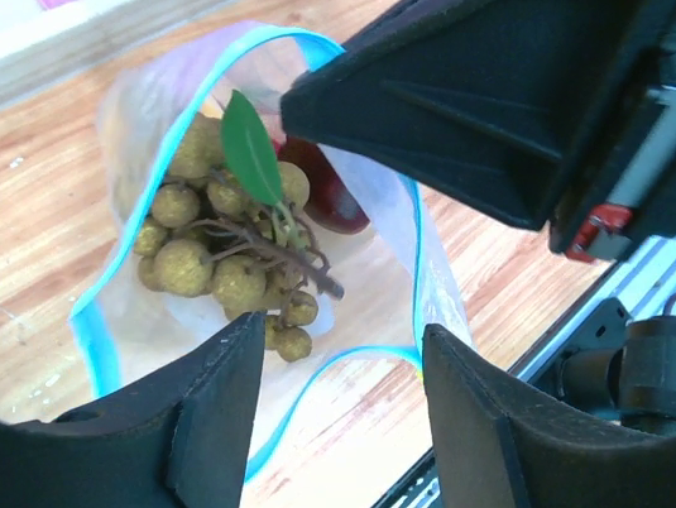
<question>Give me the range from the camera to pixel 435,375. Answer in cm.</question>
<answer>I'd say 12.4 cm.</answer>
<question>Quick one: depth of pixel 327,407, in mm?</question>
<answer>The camera is 374 mm from pixel 327,407.</answer>
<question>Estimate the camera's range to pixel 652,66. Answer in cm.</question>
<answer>Maybe 8.9 cm.</answer>
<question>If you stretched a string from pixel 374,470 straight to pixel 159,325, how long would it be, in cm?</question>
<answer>~19.5 cm</answer>
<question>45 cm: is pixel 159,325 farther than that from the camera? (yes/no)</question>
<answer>no</answer>
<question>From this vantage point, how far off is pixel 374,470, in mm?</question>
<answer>That's 374 mm.</answer>
